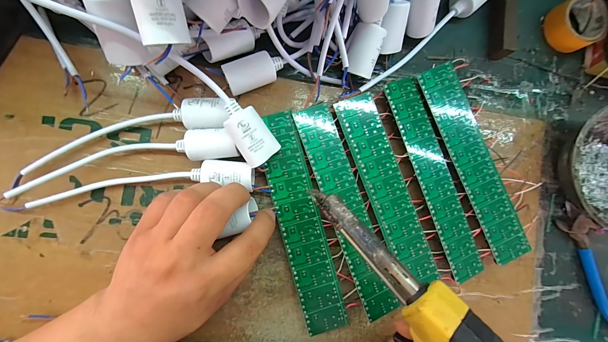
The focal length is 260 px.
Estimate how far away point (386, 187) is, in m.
0.248
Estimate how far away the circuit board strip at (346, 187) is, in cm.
24.4
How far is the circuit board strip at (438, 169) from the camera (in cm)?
26.3
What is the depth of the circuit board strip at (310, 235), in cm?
24.1
